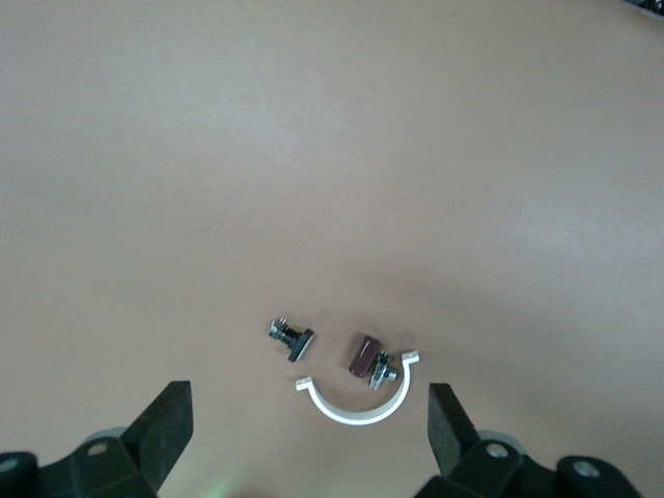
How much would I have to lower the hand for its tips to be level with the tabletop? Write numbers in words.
forty-six centimetres
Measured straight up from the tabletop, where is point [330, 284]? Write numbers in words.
zero centimetres
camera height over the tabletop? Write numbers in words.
sixty-one centimetres
